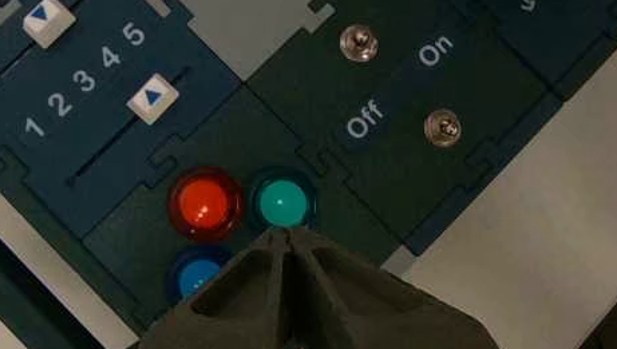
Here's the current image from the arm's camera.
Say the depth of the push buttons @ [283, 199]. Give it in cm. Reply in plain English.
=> The camera is separated from the push buttons @ [283, 199] by 24.4 cm.
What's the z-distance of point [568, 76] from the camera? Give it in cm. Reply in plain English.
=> The range from the camera to point [568, 76] is 27.1 cm.
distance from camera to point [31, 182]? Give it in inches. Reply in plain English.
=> In camera coordinates, point [31, 182] has a depth of 9.3 in.
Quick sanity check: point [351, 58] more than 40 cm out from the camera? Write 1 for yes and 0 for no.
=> 0
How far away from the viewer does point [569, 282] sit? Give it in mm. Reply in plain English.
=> The distance from the camera to point [569, 282] is 357 mm.
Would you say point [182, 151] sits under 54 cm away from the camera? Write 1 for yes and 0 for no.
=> 1
